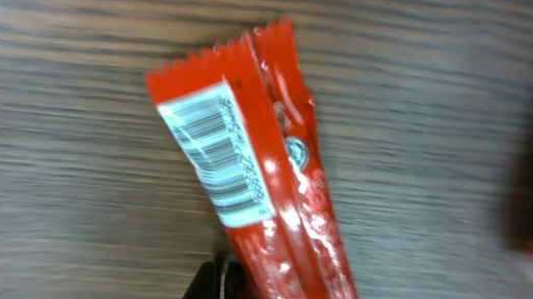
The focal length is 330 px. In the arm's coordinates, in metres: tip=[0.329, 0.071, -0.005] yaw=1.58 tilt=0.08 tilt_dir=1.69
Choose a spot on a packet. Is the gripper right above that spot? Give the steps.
Packet: at (231, 95)
Spot straight below the gripper: (220, 263)
Offset right in the image ≈ 0.002 m
Offset up in the image ≈ 0.053 m
Image right, in the arm's axes = (cos(yaw), sin(yaw)) = (cos(1.58), sin(1.58)) = (-0.009, 1.000)
Image up, in the arm's axes = (-sin(yaw), cos(yaw)) = (-1.000, -0.009)
Move = offset right × image right + offset up × image up = 0.002 × (-0.009, 1.000) + 0.053 × (-1.000, -0.009) = (-0.053, 0.002) m
New position = tip + move = (0.329, 0.071) + (-0.053, 0.002) = (0.276, 0.073) m
Distance to move = √((-0.053)² + 0.002²) = 0.053 m
Lined up (within 0.02 m)? 0.053 ≥ 0.02, so no
